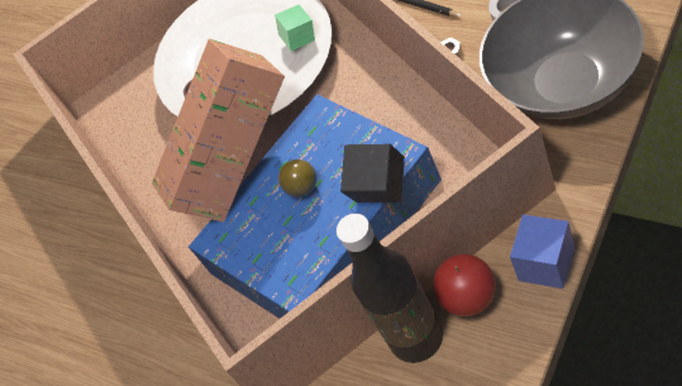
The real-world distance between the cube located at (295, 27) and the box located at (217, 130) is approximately 0.24 m.
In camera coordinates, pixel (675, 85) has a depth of 1.75 m.
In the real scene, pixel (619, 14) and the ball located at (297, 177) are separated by 0.42 m, point to point.
